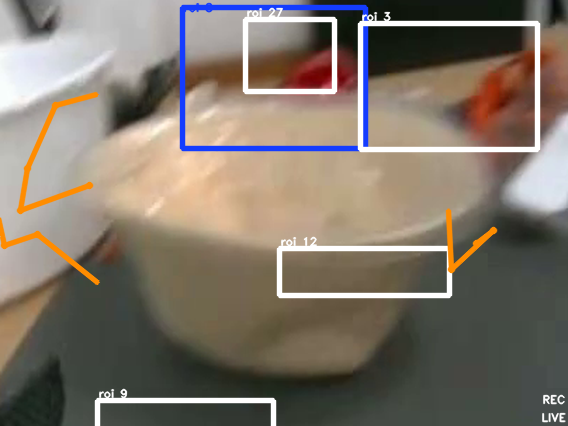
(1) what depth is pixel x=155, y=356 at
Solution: Somewhere near 34 cm.
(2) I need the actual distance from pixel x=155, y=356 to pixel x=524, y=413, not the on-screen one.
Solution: They're about 18 cm apart.
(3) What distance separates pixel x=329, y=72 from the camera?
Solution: About 55 cm.
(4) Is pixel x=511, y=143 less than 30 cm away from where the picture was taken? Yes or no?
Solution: no
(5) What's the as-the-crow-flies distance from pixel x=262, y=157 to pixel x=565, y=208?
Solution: Estimated: 16 cm.
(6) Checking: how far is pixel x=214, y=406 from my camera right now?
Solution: It's roughly 30 cm from the lens.
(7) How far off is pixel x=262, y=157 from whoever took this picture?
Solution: Somewhere near 38 cm.
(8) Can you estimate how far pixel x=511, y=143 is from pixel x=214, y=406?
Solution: Around 25 cm.
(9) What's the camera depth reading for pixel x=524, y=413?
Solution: I'd estimate 26 cm.
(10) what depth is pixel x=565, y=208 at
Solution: The camera is 36 cm from pixel x=565, y=208.
